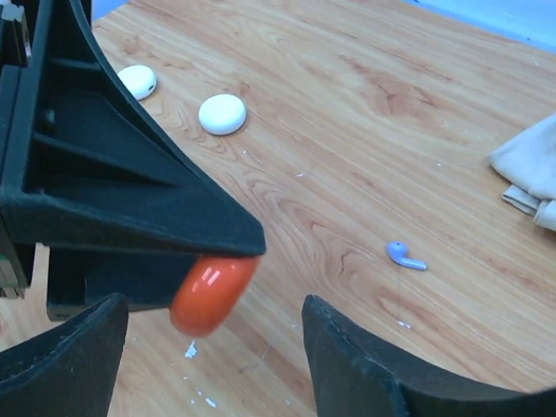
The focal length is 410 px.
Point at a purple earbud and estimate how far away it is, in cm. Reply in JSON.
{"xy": [398, 249], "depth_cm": 32.6}
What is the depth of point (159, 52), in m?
0.529
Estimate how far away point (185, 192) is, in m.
0.140
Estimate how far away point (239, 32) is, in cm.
52.8
